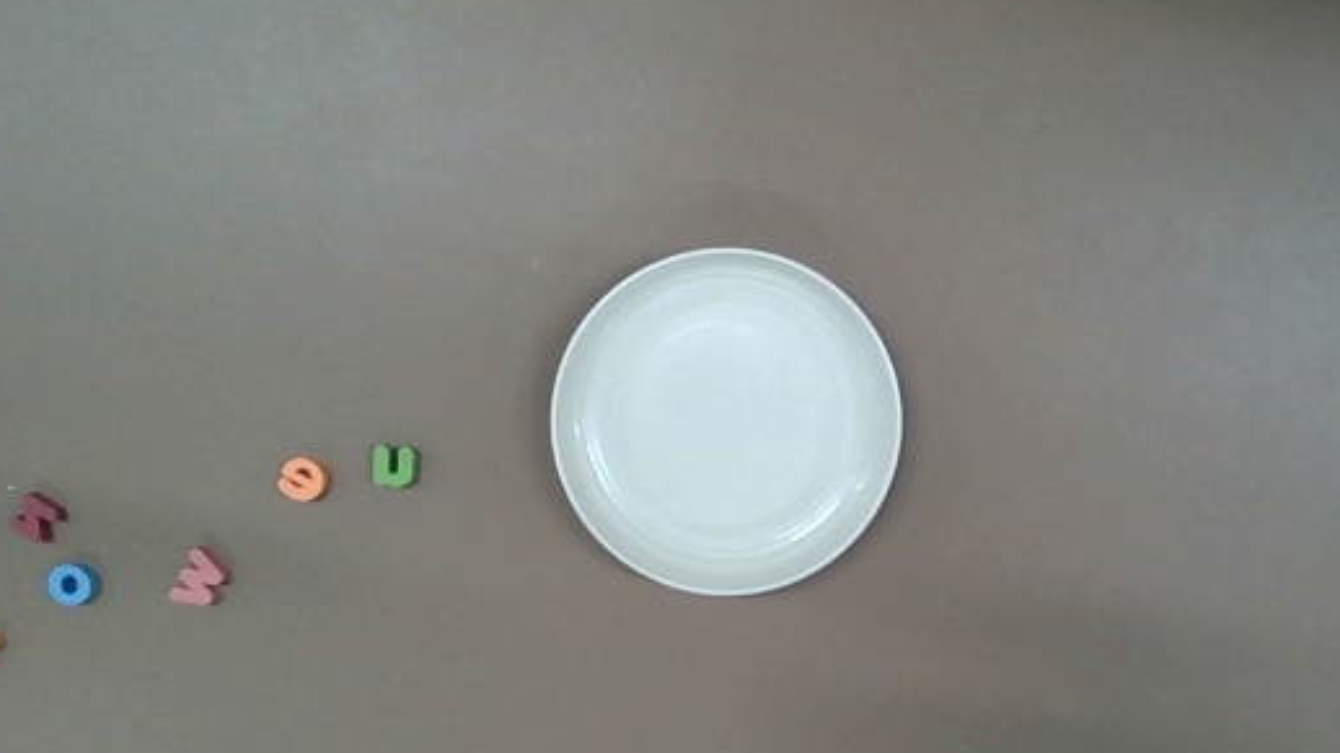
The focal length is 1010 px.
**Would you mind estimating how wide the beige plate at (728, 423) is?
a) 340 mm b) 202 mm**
b) 202 mm

